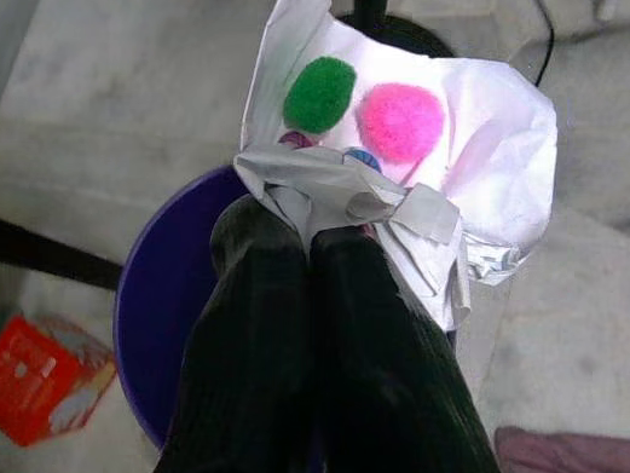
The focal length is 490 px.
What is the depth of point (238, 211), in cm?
9.0
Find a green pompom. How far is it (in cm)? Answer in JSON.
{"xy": [319, 96], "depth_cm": 11.3}
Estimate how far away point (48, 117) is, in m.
0.832
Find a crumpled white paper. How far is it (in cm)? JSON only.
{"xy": [463, 155], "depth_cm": 12.4}
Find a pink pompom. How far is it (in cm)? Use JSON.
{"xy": [399, 121], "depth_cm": 11.7}
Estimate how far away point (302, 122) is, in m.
0.115
